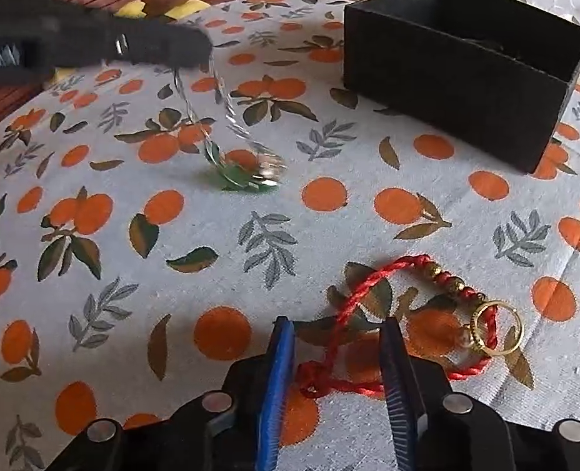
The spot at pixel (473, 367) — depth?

4.5 inches.

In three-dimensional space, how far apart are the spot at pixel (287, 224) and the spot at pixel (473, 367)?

3.7 inches.

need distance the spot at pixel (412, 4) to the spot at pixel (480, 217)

6.6 inches.

